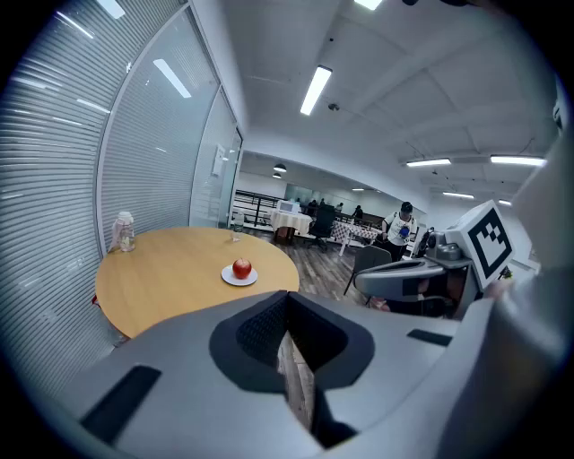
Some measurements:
How far is point x=364, y=301 from where the picture was taken? Answer in cm. approx. 159 cm
From this vantage point, how far off is point x=395, y=157? Answer in cm. approx. 374 cm
Depth of point x=256, y=248 from the viewer? Answer in cm. approx. 87 cm
Point x=374, y=286 to point x=256, y=248, how far? Answer in cm. approx. 80 cm
